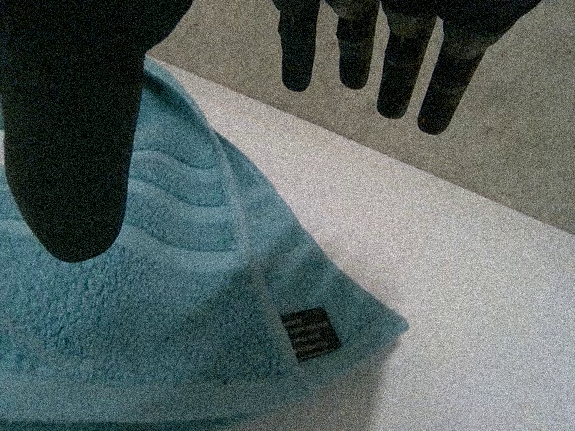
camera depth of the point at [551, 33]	0.527 metres
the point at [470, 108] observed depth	0.601 metres
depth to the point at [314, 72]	0.687 metres
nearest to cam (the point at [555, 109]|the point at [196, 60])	the point at [555, 109]
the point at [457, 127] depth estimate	0.618 metres
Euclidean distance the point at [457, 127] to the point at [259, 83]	0.398 metres
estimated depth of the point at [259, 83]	0.743 metres
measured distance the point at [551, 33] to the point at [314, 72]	0.379 metres
